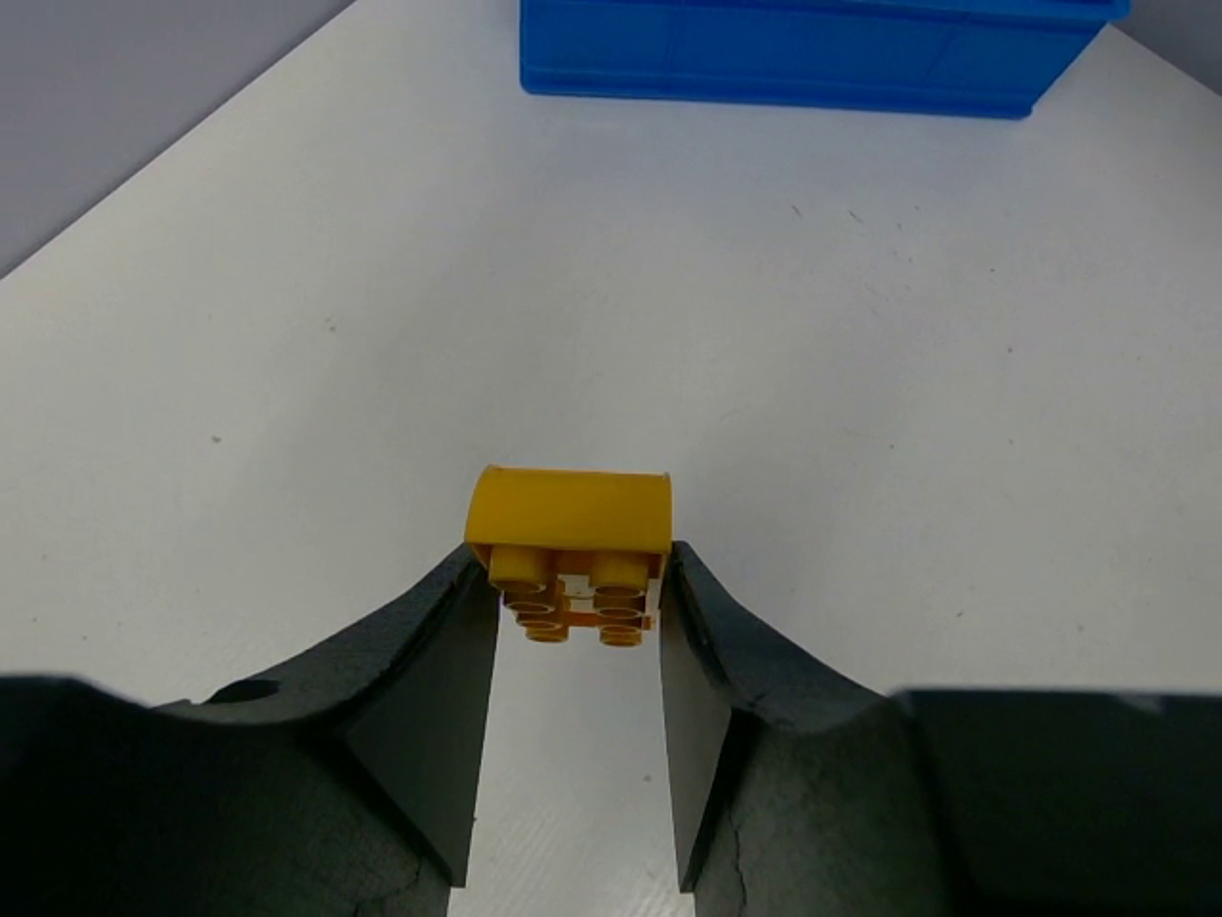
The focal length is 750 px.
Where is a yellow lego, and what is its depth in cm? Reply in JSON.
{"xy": [569, 545], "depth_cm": 11.5}
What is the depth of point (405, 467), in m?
0.380
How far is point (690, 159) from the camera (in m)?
0.453
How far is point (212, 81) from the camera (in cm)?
41.8
